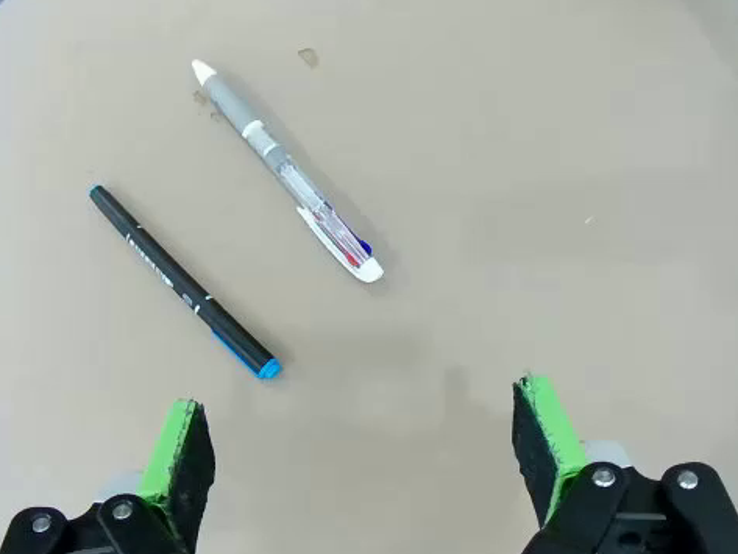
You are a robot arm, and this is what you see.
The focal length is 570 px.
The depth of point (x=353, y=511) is 10 in.
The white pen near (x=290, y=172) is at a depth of 10 in.
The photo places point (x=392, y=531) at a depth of 10 in.
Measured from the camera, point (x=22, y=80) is 11 in away.
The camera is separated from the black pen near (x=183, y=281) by 10 in.
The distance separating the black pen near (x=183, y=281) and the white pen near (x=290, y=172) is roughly 3 in.
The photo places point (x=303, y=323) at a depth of 10 in.
